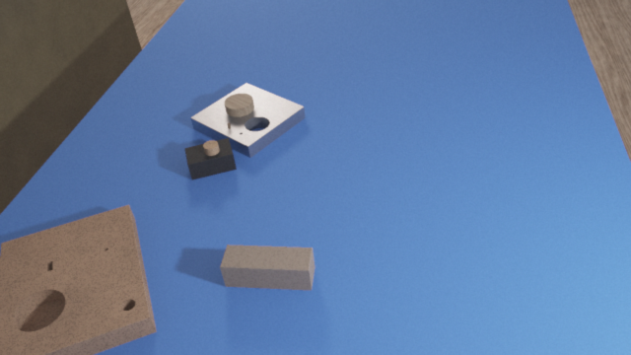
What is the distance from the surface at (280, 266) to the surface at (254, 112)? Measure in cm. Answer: 31.6
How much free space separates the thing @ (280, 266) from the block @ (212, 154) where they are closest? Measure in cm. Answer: 16.7
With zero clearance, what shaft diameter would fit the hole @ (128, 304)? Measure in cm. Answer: 1.4
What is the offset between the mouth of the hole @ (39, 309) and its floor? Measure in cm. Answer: 2.1
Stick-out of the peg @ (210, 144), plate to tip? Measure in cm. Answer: 1.1
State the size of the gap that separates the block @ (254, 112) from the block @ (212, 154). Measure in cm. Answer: 0.7
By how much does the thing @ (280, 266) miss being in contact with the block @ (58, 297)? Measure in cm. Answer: 8.0
